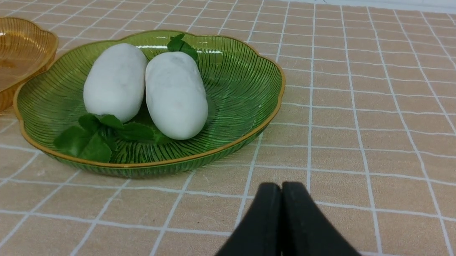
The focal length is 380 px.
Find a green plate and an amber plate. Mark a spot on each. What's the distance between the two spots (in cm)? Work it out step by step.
Green plate: at (243, 77), depth ≈ 42.5 cm
Amber plate: at (26, 44), depth ≈ 45.4 cm
Offset in the image plane ≈ 26.4 cm
Depth offset = 45.4 - 42.5 = 2.9 cm
Straight-line distance = √(offset in the image plane² + depth offset²) = √(26.4² + 2.9²) = 26.6 cm
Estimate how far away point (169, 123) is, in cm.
32.5
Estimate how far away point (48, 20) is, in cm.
56.9
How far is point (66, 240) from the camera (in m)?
0.256
